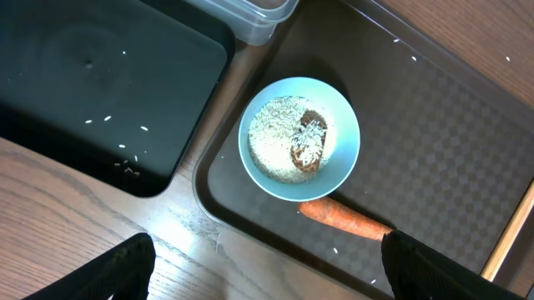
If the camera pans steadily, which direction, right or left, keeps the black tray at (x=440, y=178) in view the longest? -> Right
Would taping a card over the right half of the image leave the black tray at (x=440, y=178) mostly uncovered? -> No
